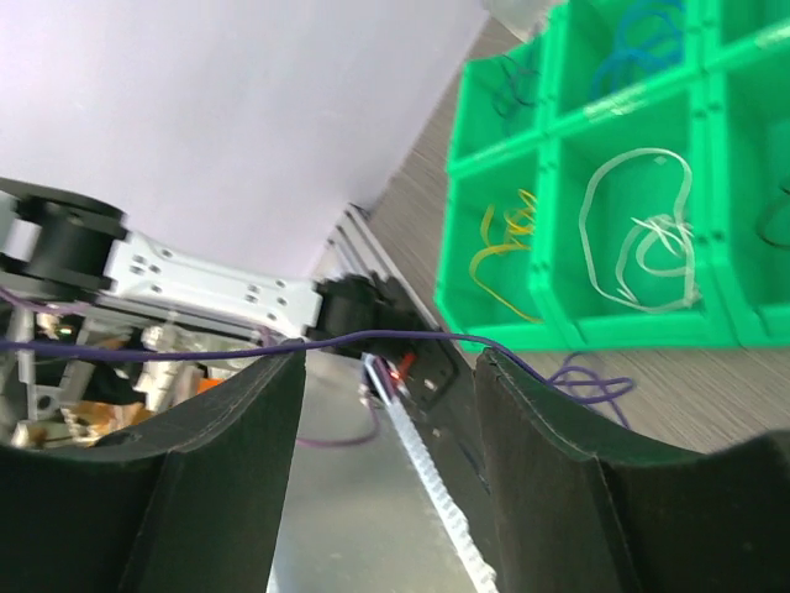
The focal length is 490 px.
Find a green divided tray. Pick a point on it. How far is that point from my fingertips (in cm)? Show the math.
Where the fingertips would meet: at (387, 354), depth ~ 14.9 cm
Green divided tray: at (749, 89), depth ~ 30.9 cm
Ahead = object depth - fingertip depth = 30.9 - 14.9 = 16.0 cm
Right of the fingertips ~ 23.1 cm
Down from the fingertips ~ -15.1 cm
Straight-line distance = sqrt(ahead**2 + right**2 + down**2) = sqrt(16.0**2 + 23.1**2 + (-15.1)**2) = 31.9 cm
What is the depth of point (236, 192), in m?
0.733
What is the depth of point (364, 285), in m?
0.538
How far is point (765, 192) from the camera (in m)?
0.317
